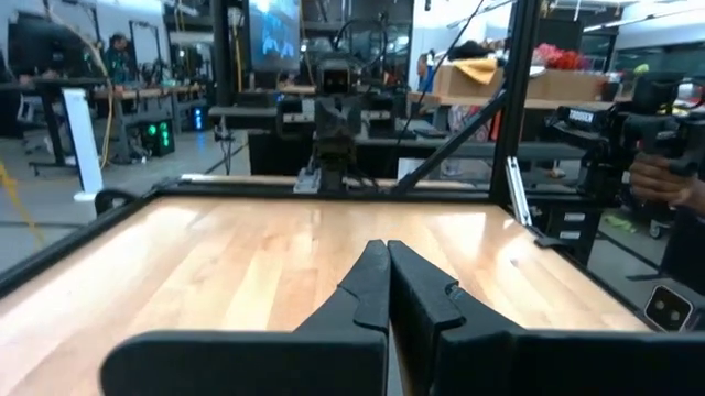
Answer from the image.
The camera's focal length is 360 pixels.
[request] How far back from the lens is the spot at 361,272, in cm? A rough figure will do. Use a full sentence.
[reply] From where the picture was taken, the spot at 361,272 is about 8cm away.
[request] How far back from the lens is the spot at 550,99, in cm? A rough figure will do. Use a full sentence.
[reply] From where the picture was taken, the spot at 550,99 is about 223cm away.
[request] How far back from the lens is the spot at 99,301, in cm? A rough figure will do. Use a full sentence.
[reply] From where the picture was taken, the spot at 99,301 is about 41cm away.
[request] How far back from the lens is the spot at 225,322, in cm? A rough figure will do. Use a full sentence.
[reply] From where the picture was taken, the spot at 225,322 is about 39cm away.
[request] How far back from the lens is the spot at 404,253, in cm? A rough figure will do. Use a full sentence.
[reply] From where the picture was taken, the spot at 404,253 is about 10cm away.
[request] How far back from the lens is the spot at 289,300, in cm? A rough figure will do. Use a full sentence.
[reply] From where the picture was taken, the spot at 289,300 is about 43cm away.
